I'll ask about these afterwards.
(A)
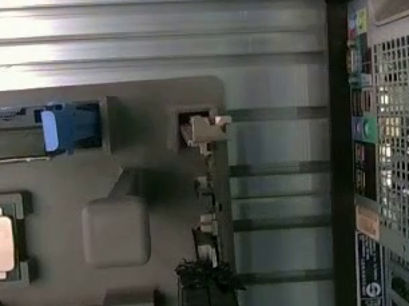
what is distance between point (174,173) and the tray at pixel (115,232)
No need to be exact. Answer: Around 14 centimeters.
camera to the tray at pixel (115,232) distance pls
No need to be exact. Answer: Around 24 centimeters.
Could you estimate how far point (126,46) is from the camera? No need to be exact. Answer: Around 37 centimeters.
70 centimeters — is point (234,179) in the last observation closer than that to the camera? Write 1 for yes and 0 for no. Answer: 1
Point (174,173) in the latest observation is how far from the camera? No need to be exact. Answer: Around 38 centimeters.
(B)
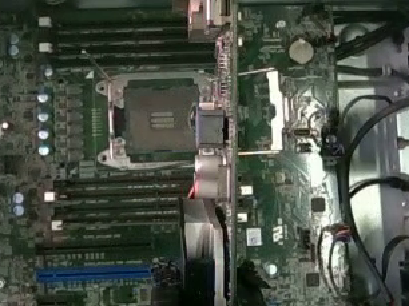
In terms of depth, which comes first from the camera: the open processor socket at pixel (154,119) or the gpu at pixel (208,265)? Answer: The gpu.
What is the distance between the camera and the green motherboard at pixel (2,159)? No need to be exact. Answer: Around 40 centimeters.
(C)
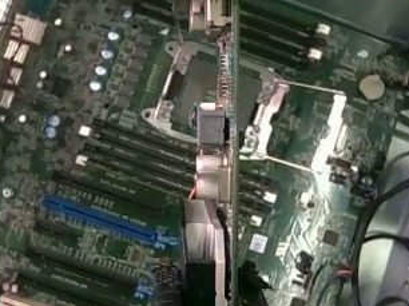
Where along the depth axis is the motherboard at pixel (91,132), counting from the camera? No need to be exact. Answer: Around 39 centimeters.
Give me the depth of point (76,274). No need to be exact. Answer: Around 41 centimeters.
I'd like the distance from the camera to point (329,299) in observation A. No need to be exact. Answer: Around 40 centimeters.
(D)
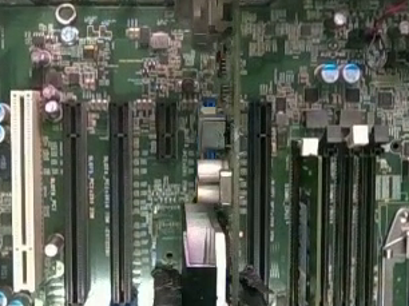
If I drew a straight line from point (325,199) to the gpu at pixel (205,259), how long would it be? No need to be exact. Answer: Around 12 centimeters.
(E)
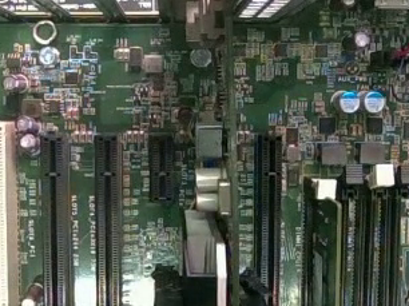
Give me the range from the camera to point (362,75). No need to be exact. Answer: Around 21 centimeters.
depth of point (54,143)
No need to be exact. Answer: Around 20 centimeters.
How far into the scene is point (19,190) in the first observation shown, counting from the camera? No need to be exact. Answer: Around 37 centimeters.
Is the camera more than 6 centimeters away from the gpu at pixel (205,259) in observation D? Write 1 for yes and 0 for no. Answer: 1
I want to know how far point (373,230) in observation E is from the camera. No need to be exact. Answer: Around 21 centimeters.
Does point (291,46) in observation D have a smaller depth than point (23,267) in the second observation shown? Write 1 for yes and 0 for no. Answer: 1
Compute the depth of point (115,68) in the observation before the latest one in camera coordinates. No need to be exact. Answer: Around 23 centimeters.
